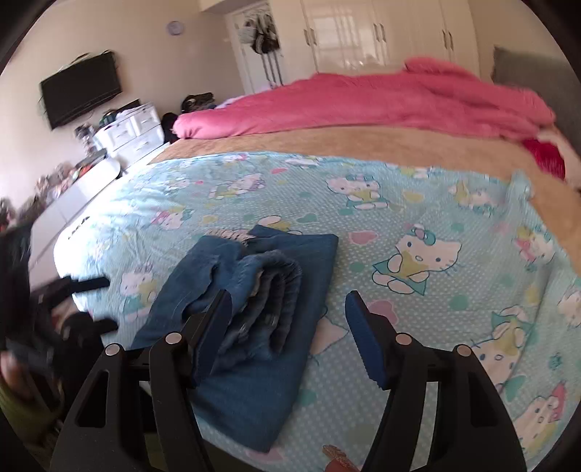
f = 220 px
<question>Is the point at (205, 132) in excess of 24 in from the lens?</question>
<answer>Yep.</answer>
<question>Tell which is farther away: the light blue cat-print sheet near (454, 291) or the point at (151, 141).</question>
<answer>point at (151, 141)</answer>
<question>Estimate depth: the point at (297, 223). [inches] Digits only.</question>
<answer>12.6</answer>
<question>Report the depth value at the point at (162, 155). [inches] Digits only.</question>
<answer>34.8</answer>
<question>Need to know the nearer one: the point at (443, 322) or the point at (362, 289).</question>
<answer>point at (443, 322)</answer>
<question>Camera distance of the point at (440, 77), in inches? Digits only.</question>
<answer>23.3</answer>
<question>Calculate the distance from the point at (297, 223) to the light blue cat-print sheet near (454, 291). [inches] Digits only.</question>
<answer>8.9</answer>
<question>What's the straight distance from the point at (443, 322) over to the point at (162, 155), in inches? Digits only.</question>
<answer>44.9</answer>
